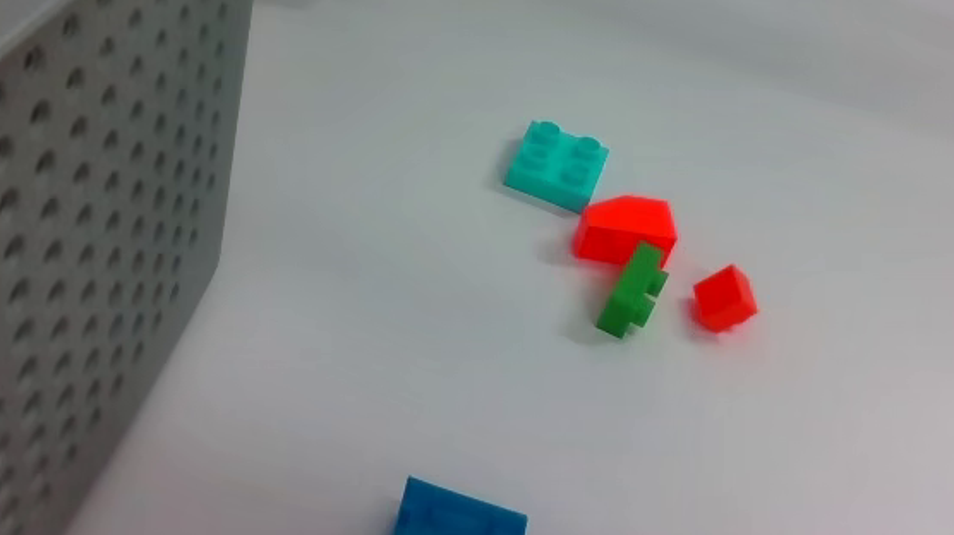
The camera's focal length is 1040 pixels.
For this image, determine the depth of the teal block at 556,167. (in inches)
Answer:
The camera is 14.5 in from the teal block at 556,167.
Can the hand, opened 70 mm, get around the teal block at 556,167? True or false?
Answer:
true
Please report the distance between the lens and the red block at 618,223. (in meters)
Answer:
Looks like 0.345 m.
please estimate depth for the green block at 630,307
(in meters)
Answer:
It's about 0.320 m away.
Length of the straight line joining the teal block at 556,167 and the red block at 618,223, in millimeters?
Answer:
approx 36 mm
